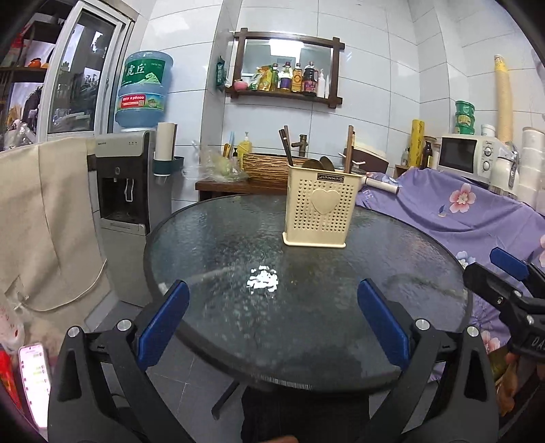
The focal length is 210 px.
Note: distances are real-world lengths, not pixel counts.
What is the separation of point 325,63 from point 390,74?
1.689 ft

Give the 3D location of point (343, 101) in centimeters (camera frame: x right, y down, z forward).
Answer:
(48.6, -81.3, 121.9)

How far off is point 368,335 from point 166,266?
0.306 metres

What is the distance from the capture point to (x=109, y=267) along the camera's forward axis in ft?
2.891

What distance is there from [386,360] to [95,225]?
3.869 feet

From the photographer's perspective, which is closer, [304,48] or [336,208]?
[336,208]

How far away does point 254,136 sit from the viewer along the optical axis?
1.315 meters

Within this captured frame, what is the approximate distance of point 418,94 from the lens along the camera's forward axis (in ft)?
3.732

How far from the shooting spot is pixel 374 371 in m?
0.152

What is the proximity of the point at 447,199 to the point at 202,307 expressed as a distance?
1119 mm

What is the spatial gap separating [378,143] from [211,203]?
1.266 meters

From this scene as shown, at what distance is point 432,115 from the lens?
3.410 ft

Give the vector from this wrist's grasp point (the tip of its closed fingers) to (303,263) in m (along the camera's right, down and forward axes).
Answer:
(0.055, 0.041, 0.227)

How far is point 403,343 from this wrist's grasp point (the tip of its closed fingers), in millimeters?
89

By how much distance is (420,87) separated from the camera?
3.635ft

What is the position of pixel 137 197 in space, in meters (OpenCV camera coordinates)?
(-0.591, -0.101, 0.778)

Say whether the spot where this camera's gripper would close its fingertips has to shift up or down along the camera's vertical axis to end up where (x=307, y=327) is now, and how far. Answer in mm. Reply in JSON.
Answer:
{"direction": "down", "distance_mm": 89}

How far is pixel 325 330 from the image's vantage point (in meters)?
0.214

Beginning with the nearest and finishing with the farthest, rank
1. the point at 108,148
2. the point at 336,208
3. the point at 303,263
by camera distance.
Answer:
the point at 303,263 → the point at 336,208 → the point at 108,148

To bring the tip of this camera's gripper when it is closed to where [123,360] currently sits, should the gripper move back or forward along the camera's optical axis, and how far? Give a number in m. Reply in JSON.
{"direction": "back", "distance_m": 0.085}

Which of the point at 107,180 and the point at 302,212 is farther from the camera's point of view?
the point at 107,180

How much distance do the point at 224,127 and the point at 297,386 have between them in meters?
1.428

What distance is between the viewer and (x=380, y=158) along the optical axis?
1118mm

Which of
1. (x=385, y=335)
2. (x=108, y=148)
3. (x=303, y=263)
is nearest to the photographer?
(x=385, y=335)

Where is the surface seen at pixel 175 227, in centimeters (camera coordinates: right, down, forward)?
(-22.2, 1.7, 44.7)

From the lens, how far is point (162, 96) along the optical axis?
30.20 inches

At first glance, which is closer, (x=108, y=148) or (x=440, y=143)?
(x=108, y=148)
